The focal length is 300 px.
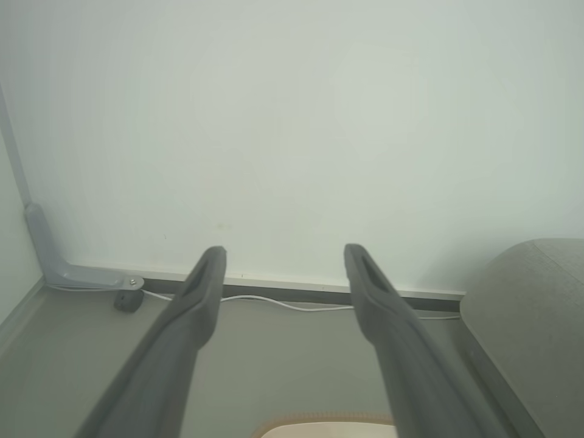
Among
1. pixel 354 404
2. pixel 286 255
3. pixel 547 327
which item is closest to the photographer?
pixel 547 327

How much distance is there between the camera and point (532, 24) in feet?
1.670

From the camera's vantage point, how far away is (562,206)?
0.709 m

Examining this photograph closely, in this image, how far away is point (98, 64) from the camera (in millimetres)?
496

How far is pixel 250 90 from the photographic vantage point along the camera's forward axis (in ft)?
1.767

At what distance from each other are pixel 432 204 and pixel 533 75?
30.5 cm

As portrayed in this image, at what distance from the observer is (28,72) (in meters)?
0.490

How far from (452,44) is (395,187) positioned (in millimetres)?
278

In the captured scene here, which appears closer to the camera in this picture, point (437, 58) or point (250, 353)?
point (437, 58)

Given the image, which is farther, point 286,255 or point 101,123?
point 286,255

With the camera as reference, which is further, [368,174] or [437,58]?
[368,174]

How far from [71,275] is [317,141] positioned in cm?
61.8

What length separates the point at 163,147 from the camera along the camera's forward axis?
1.894 feet

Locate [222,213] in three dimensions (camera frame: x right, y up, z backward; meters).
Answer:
(-0.153, 0.011, -0.661)

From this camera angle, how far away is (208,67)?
0.514 meters

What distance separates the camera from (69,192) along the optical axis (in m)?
0.606

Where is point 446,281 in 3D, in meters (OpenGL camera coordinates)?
(0.436, -0.178, -0.820)

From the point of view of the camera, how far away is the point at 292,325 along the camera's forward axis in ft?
2.383

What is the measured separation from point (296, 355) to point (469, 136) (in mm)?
598

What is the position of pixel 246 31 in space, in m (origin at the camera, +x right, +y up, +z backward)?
(-0.074, 0.310, -0.493)

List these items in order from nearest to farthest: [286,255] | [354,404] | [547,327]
[547,327], [354,404], [286,255]

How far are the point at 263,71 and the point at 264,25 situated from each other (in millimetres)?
69

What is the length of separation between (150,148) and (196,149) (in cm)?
8.9
